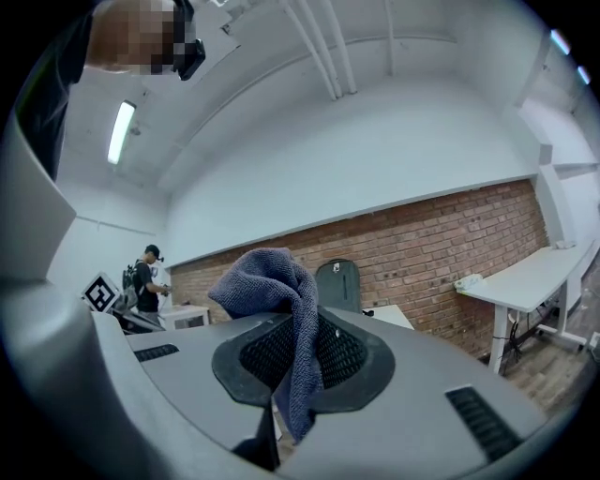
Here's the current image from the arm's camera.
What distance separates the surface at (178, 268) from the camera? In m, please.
About 2.076 metres from the camera.

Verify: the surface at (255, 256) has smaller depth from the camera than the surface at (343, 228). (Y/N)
Y

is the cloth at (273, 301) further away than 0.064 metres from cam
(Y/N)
Y

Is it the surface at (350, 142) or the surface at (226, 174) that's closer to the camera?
The closer one is the surface at (350, 142).

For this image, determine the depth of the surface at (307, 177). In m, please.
Estimated at 1.106 metres.

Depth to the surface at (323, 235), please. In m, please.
The camera is 1.120 metres from the surface at (323, 235).

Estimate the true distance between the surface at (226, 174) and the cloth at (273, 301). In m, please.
I'd say 2.017 metres.

